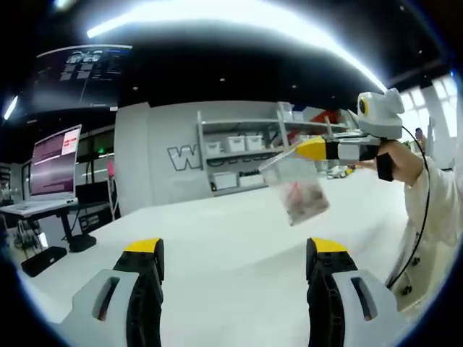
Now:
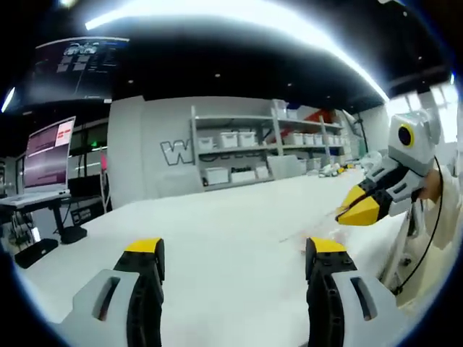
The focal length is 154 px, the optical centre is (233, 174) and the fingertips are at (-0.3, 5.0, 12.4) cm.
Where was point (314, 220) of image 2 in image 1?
[322, 223]
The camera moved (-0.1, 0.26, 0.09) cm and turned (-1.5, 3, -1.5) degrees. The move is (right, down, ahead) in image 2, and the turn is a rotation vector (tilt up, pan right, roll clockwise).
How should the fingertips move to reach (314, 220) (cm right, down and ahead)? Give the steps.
Match in image 1: (322, 223)
Lens distortion: too large to triangulate
Depth ≈ 29.3 cm
Right of the camera ≈ 17.7 cm
Down from the camera ≈ 10.2 cm
Offset = (right, down, depth) - fingertips = (17.7, 10.2, 29.3) - (-0.3, 5.0, 12.4) = (18.0, 5.2, 16.9) cm
Would closing now pinch that exact spot? no
